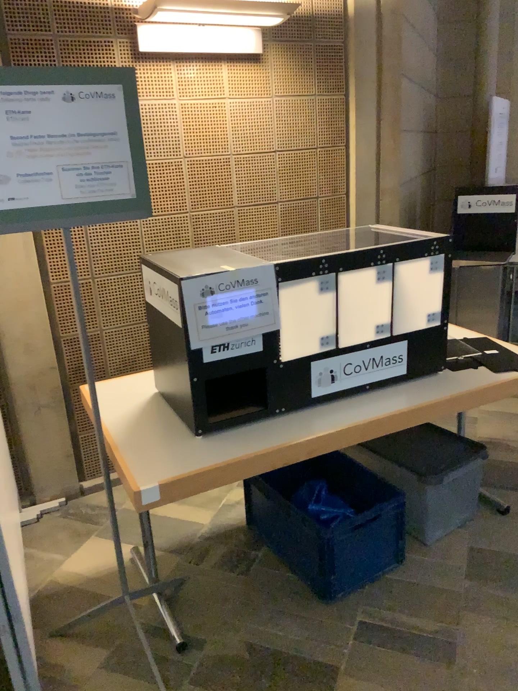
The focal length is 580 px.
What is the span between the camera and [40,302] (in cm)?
256

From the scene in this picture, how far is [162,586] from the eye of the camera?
2.20m

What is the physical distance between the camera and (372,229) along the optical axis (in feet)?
7.54

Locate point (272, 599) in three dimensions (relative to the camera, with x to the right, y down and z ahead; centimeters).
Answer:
(5, 96, 212)

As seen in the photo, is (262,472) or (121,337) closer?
(262,472)

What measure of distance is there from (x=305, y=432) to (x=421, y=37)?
3.83 m

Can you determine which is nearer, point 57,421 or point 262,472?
point 262,472

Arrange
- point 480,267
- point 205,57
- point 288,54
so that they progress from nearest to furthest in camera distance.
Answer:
point 205,57, point 288,54, point 480,267

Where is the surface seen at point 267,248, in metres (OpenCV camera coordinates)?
(0.03, -0.30, 1.94)

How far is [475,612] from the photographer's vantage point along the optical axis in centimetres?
200

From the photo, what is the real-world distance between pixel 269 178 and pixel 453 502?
1.79m

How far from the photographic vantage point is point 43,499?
2.78 m

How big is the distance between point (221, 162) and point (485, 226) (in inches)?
94.8

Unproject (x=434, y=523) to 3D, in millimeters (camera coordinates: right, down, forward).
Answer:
(731, 768, 2381)

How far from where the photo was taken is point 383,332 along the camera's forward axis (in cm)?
202

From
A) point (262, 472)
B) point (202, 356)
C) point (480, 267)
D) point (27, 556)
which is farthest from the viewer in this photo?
point (480, 267)

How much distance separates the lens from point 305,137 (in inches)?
119

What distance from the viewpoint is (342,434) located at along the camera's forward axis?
185 cm

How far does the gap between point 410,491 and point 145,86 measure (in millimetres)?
2056

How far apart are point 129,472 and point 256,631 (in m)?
0.81

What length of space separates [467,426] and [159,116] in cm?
228

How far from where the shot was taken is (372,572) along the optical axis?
219 cm

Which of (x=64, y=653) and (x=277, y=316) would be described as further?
(x=64, y=653)
